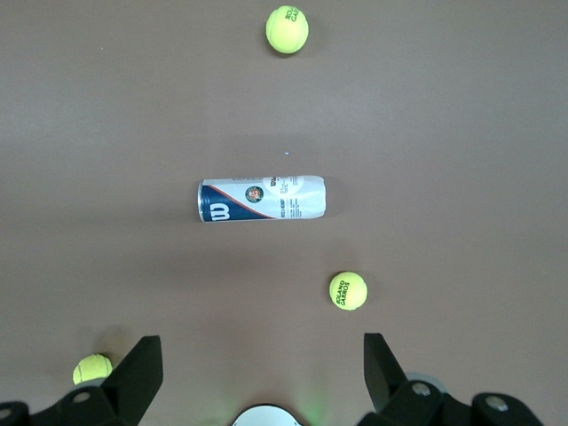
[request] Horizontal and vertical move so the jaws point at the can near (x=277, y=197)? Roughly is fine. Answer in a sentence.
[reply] For the TCP to aim directly at the can near (x=277, y=197), the required in-plane correction is 0 cm right and 4 cm up.
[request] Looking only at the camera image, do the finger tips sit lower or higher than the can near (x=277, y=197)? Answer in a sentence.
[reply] The finger tips are lower in the camera image.
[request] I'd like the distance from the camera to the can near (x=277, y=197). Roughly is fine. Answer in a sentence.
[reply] The estimated depth of the can near (x=277, y=197) from the camera is 56 cm.
